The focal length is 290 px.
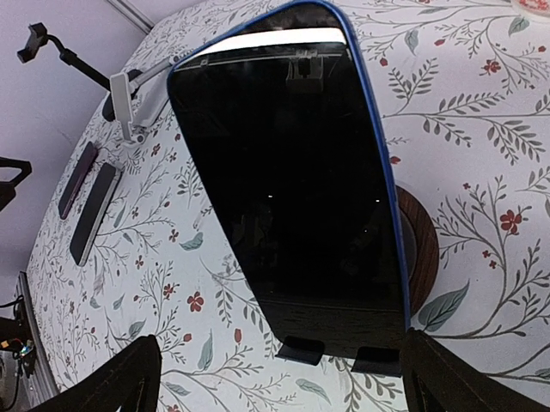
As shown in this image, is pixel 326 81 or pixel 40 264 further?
pixel 40 264

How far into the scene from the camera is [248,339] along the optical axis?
0.18m

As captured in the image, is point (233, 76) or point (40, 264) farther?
point (40, 264)

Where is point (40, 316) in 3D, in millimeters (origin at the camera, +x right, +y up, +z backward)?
(-428, -203, -385)

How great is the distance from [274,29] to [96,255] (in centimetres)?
35.6

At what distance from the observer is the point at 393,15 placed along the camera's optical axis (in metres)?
0.21

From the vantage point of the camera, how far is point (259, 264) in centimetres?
11.8

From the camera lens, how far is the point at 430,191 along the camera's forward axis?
5.97 inches

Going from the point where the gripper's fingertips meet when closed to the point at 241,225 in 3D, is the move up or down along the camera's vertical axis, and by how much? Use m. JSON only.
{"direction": "up", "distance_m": 0.044}

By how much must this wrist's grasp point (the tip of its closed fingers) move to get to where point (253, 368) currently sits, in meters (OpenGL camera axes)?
(-0.016, -0.053, -0.074)

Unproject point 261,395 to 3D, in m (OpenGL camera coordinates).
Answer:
(-0.009, -0.119, -0.157)

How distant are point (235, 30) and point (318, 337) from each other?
0.426ft

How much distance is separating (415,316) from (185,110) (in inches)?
5.63

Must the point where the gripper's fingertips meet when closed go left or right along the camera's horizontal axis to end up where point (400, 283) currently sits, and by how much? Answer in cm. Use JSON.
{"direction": "right", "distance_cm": 4.2}

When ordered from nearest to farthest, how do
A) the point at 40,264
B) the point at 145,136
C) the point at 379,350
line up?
the point at 379,350 → the point at 145,136 → the point at 40,264

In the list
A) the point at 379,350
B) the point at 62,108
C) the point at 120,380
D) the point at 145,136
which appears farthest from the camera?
the point at 62,108

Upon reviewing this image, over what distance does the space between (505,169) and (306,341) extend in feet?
0.48

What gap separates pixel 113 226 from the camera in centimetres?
31.7

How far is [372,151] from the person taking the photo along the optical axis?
7.5 cm

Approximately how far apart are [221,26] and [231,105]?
0.38 m

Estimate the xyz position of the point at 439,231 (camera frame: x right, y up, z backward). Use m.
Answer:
(0.088, -0.014, -0.142)

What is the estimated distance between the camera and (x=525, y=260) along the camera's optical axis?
0.362ft

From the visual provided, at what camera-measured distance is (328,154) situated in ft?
0.27

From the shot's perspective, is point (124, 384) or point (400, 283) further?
point (400, 283)

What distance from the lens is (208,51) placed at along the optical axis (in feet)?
0.27

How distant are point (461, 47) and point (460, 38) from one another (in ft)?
0.04

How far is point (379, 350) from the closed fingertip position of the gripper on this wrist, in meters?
0.05
